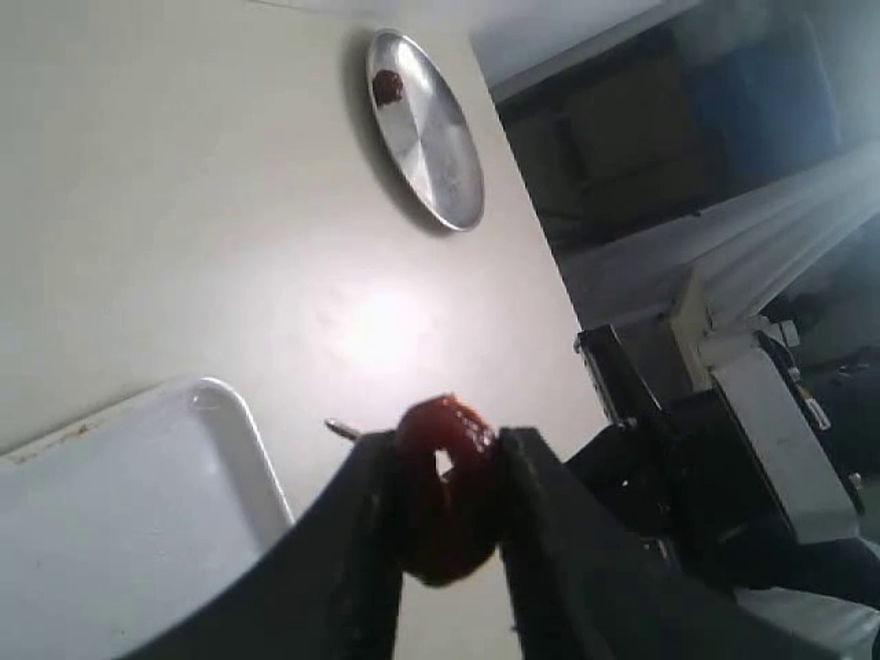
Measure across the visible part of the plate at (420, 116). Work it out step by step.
Physical size ≈ 19.7 cm
Opposite edges: (382, 31), (468, 230)
Size in the image = √((468 - 382)² + (230 - 31)²) = 217 px
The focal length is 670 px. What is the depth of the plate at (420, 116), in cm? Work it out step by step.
Depth = focal length · physical size / size in the image = 670 · 19.7 / 217 = 60.8 cm
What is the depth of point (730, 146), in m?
2.37
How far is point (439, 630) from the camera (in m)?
0.45
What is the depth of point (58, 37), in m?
0.33
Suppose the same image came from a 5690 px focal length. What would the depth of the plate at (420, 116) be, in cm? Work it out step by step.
Depth = focal length · physical size / size in the image = 5690 · 19.7 / 217 = 516.6 cm
